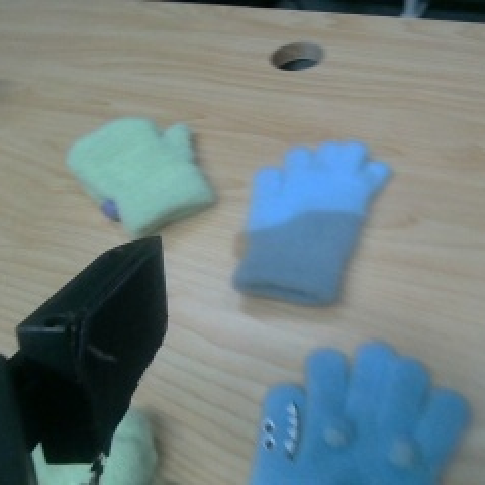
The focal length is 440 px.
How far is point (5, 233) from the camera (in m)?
0.304
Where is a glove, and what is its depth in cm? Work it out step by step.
Location: (312, 197)
Opposite edges: (252, 207), (361, 229)
Apparent size = √((361 − 252)² + (229 − 207)²) = 111 px
True size ≈ 7.2 cm
Distance = focal length × true size ÷ apparent size = 440 × 7.2 ÷ 111 = 28.5 cm
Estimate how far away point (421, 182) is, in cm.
28.8
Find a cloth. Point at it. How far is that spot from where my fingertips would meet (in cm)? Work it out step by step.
Where the fingertips would meet: pixel (327, 267), depth ≈ 11.2 cm
Cloth: pixel (130, 162), depth ≈ 30.3 cm
Forward = object depth − fingertip depth = 30.3 − 11.2 = 19.1 cm
Right of the fingertips ≈ -12.1 cm
Down from the fingertips ≈ -6.1 cm
Distance = √(forward² + right² + down²) = √(19.1² + (-12.1)² + (-6.1)²) = 23.4 cm
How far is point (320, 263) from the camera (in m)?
0.238
